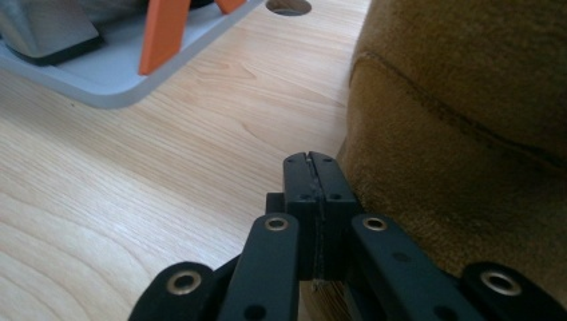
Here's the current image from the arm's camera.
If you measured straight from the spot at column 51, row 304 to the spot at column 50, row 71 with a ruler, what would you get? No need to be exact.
15 cm.
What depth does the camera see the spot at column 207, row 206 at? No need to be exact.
15 cm.
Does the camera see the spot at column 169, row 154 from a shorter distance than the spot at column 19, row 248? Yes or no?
No.
